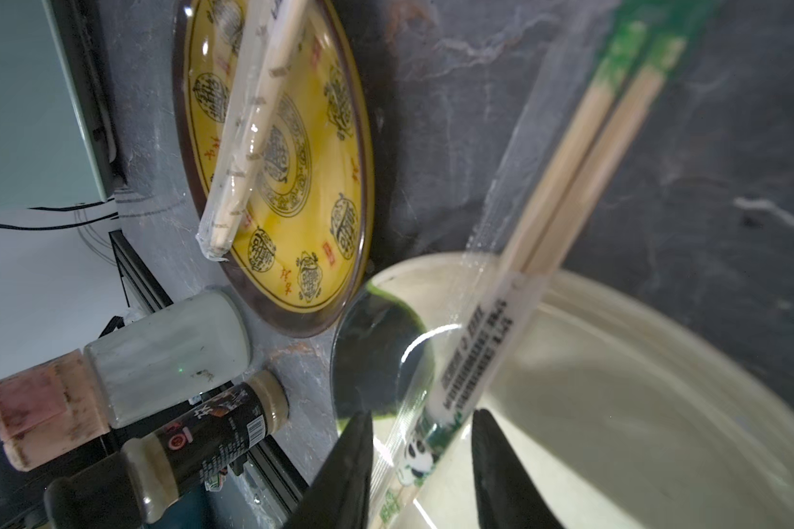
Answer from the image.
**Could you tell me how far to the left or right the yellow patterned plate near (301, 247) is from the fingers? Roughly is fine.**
Left by 6 centimetres

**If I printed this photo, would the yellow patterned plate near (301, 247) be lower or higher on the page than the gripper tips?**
Higher

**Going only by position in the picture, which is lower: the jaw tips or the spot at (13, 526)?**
The spot at (13, 526)

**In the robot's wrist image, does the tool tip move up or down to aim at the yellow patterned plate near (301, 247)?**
Up

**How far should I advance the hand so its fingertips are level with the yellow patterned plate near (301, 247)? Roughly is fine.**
7 centimetres

